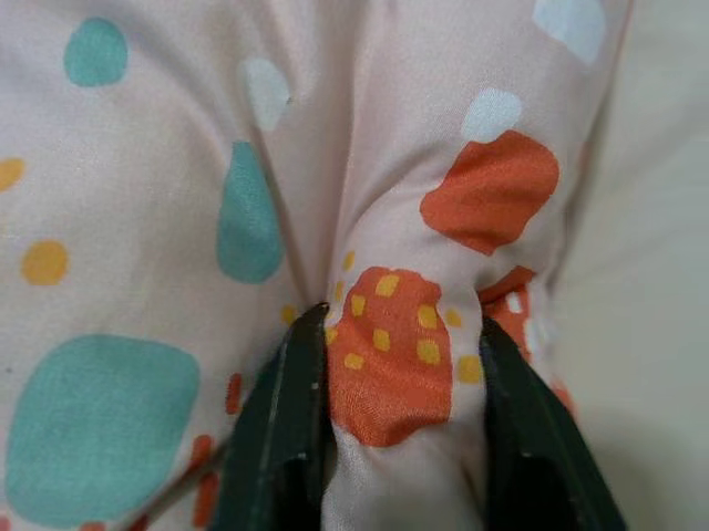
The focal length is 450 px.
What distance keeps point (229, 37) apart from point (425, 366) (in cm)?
7.3

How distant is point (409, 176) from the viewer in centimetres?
9.1

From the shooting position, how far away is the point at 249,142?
0.09m

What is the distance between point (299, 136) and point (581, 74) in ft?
0.20

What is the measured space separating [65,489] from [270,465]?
0.108 feet

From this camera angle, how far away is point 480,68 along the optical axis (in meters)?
0.09

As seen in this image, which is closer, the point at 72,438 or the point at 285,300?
the point at 72,438

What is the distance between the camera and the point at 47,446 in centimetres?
6.9

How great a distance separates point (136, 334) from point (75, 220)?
0.02 meters

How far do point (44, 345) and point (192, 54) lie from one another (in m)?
0.06

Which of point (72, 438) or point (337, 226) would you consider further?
point (337, 226)

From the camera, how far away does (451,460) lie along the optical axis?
0.247 ft

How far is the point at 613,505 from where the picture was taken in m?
0.06

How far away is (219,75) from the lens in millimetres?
86

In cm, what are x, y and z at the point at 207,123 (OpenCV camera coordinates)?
(-2.8, -2.6, 8.5)

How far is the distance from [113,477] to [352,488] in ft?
0.12

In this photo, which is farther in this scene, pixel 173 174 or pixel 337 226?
pixel 337 226

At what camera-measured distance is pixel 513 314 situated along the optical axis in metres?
0.10

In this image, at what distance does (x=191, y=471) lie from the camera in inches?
3.00

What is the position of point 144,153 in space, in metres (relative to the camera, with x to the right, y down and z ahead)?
(-0.037, -0.019, 0.078)

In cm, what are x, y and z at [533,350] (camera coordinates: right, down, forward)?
(4.2, 2.2, 10.6)
